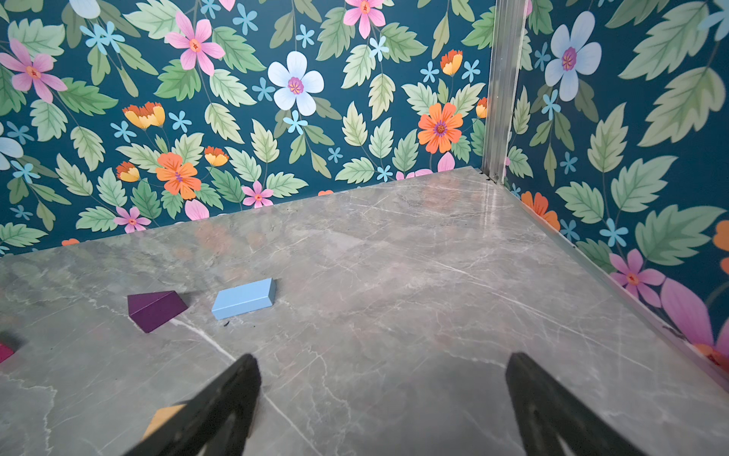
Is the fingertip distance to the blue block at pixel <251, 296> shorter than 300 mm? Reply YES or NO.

YES.

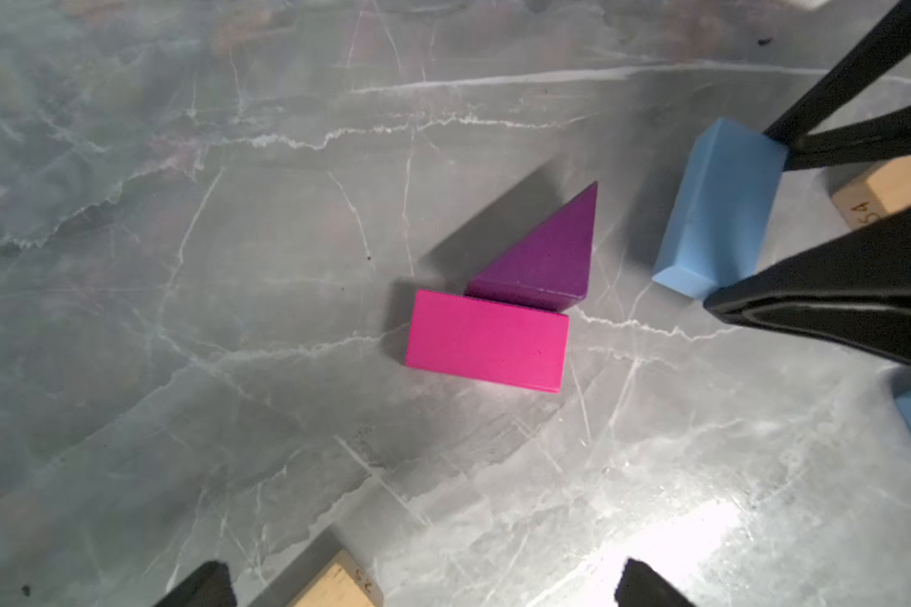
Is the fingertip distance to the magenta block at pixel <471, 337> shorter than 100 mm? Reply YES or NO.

YES.

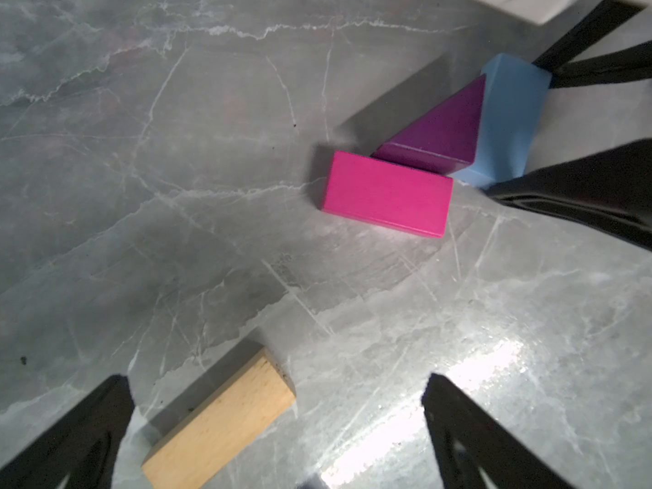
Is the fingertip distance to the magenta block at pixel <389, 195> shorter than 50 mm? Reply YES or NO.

NO.

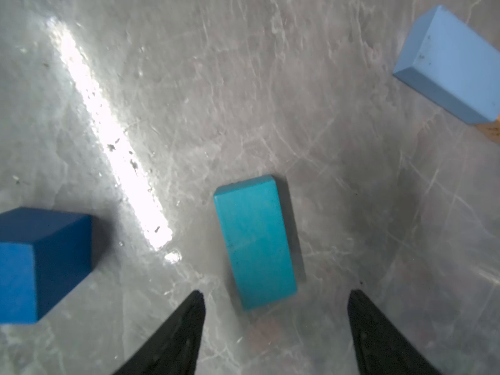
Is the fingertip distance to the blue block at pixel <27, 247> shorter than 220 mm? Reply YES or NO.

YES.

